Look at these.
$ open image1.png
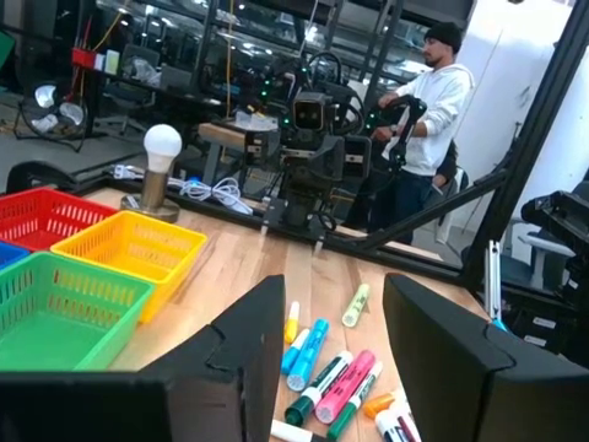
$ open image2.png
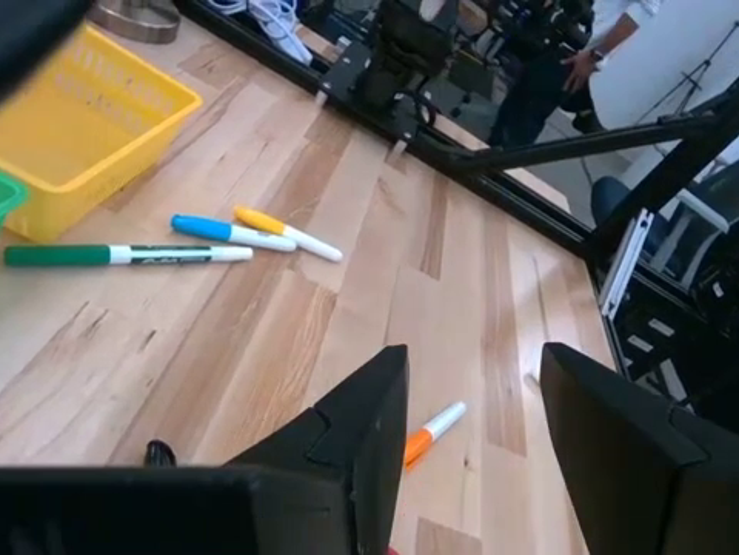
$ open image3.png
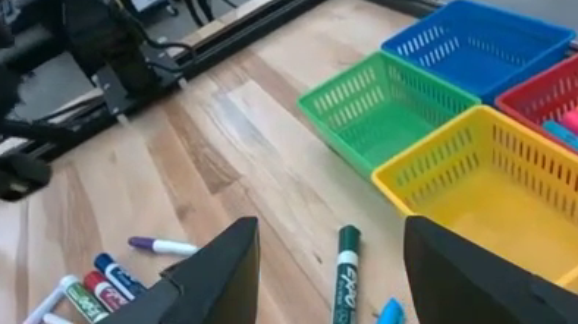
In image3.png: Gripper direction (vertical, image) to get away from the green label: up.
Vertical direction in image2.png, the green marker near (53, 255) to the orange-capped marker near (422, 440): down.
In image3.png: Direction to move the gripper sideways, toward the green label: right.
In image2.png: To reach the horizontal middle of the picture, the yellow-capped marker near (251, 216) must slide right.
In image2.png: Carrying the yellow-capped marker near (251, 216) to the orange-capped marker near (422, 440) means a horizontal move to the right in the frame.
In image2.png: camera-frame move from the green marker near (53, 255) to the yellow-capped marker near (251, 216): 7.1cm to the right, 3.5cm up and 10.4cm forward
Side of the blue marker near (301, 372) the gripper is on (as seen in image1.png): right
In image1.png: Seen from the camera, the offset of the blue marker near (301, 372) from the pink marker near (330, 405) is 2.6cm to the left, 2.0cm up and 2.4cm forward.
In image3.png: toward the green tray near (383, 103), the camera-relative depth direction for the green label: farther
